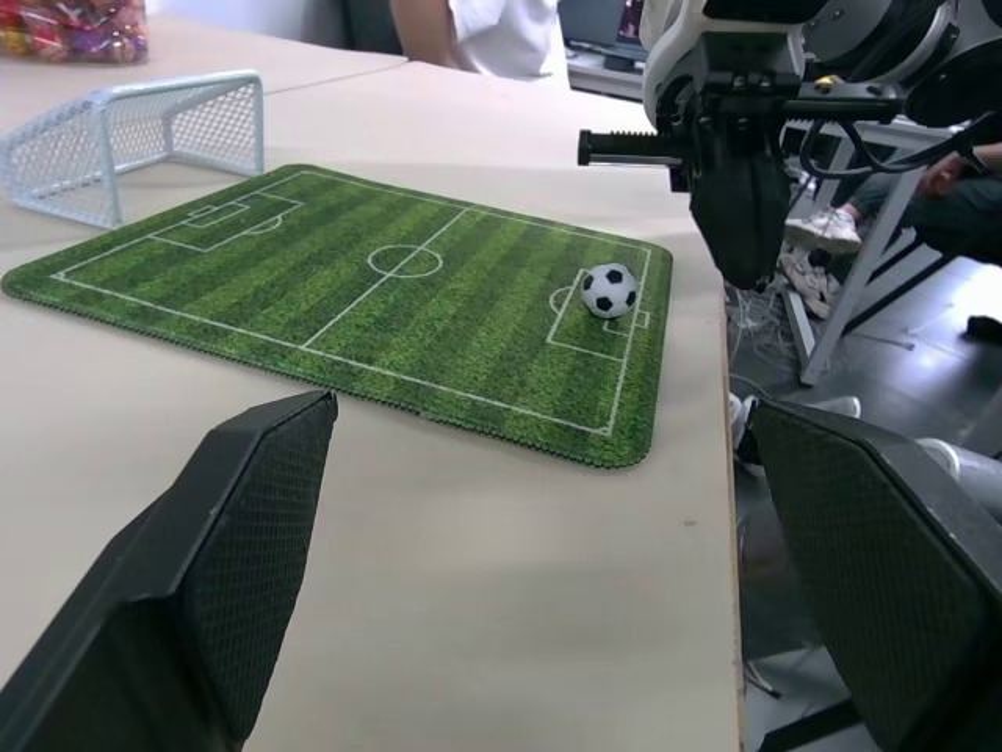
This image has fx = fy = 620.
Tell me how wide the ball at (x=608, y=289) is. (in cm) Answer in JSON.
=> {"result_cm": 2.2}
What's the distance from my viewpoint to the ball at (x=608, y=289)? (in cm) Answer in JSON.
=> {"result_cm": 25.3}
